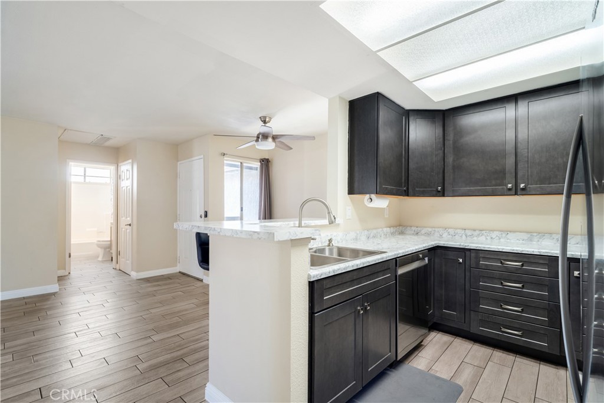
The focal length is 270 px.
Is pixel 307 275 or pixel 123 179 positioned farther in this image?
pixel 123 179

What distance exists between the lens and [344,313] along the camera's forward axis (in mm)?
1603

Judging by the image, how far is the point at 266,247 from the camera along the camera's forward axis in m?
1.44

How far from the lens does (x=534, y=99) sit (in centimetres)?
260

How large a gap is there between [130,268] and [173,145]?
2.50 meters

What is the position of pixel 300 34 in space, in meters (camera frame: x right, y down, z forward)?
(-0.01, -1.07, 1.74)

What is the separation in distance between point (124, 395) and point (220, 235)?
131 cm

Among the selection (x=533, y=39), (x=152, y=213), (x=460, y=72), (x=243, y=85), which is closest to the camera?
(x=533, y=39)

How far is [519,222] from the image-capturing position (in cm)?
288

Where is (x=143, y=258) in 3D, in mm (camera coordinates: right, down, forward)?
(-2885, 1042, 4945)

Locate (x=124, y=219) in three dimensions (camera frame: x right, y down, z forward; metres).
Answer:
(-3.56, 0.37, 5.46)

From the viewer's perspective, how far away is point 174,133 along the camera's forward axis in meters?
4.63

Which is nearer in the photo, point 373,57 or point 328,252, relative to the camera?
point 373,57

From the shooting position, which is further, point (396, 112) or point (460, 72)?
point (396, 112)

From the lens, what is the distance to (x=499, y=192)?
110 inches

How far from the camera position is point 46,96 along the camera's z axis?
3021 millimetres

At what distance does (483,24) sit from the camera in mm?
1685

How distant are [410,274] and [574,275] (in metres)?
1.19

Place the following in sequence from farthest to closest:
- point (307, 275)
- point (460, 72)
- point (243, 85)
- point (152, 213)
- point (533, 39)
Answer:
1. point (152, 213)
2. point (243, 85)
3. point (460, 72)
4. point (533, 39)
5. point (307, 275)

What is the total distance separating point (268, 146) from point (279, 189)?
2.14m

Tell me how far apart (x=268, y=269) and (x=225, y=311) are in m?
0.53

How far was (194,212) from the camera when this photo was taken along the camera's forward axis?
5000 mm

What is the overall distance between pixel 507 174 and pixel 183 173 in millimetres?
5106
